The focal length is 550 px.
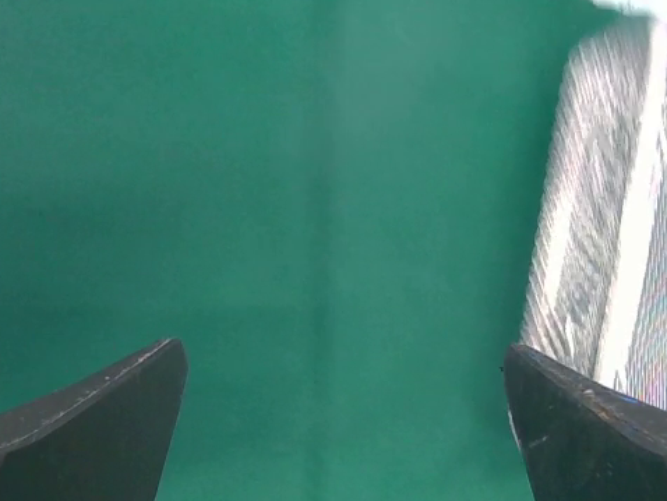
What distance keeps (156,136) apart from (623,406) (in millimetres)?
207

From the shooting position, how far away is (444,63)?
0.29m

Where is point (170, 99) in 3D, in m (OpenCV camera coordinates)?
(-0.069, -0.064, 0.240)

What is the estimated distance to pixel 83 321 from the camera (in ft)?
0.75

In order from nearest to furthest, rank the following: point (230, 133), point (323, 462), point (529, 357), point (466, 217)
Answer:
point (529, 357) → point (230, 133) → point (323, 462) → point (466, 217)

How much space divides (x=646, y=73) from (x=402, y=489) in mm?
289

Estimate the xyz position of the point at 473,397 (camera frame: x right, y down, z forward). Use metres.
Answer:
(0.079, 0.082, 0.301)

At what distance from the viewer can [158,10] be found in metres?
0.24

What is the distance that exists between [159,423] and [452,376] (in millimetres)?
199

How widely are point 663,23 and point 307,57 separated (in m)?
0.24

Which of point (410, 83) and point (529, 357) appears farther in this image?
point (410, 83)

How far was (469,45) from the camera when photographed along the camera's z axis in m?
0.29

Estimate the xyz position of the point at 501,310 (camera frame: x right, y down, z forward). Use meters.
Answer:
(0.095, 0.034, 0.305)

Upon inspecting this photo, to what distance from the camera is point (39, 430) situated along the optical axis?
0.274ft

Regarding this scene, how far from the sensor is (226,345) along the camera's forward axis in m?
0.25

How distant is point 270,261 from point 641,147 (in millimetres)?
245

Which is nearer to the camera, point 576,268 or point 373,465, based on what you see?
point 373,465

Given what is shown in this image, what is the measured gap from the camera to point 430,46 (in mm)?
283

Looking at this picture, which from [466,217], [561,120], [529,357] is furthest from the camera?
[561,120]

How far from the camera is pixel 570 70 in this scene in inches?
12.42

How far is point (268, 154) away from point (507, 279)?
150 millimetres

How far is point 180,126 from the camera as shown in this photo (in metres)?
0.24

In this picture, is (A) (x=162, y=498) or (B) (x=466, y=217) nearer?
(A) (x=162, y=498)
